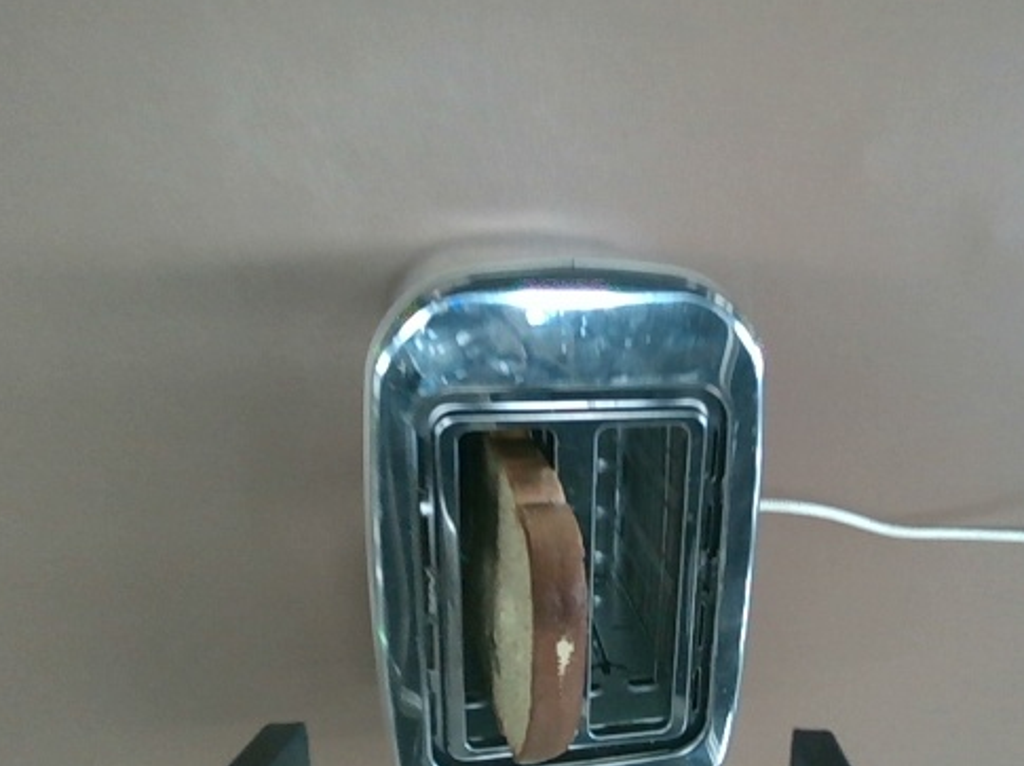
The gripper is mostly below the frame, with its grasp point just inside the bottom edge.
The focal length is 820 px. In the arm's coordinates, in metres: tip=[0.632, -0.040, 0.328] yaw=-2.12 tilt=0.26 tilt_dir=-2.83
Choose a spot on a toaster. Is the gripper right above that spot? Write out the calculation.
Toaster: pixel (402, 577)
Spot straight below the gripper: (504, 520)
Offset right in the image ≈ -0.038 m
Offset up in the image ≈ -0.028 m
Image right, in the arm's axes = (cos(yaw), sin(yaw)) = (cos(-2.12), sin(-2.12)) = (-0.522, -0.853)
Image up, in the arm's axes = (-sin(yaw), cos(yaw)) = (0.853, -0.522)
Move = offset right · image right + offset up · image up = -0.038 · (-0.522, -0.853) + (-0.028) · (0.853, -0.522) = (-0.004, 0.047) m
New position = tip + move = (0.632, -0.040) + (-0.004, 0.047) = (0.628, 0.007) m
Length of the move = √((-0.004)² + 0.047²) = 0.047 m
Lined up (within 0.02 m)? 0.047 ≥ 0.02, so no
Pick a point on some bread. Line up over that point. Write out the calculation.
Bread: pixel (543, 648)
Spot straight below the gripper: (504, 520)
Offset right in the image ≈ 0.008 m
Offset up in the image ≈ -0.035 m
Image right, in the arm's axes = (cos(yaw), sin(yaw)) = (cos(-2.12), sin(-2.12)) = (-0.522, -0.853)
Image up, in the arm's axes = (-sin(yaw), cos(yaw)) = (0.853, -0.522)
Move = offset right · image right + offset up · image up = 0.008 · (-0.522, -0.853) + (-0.035) · (0.853, -0.522) = (-0.034, 0.011) m
New position = tip + move = (0.632, -0.040) + (-0.034, 0.011) = (0.598, -0.029) m
Length of the move = √((-0.034)² + 0.011²) = 0.036 m
Lined up before the move (within 0.02 m)? 0.036 ≥ 0.02, so no
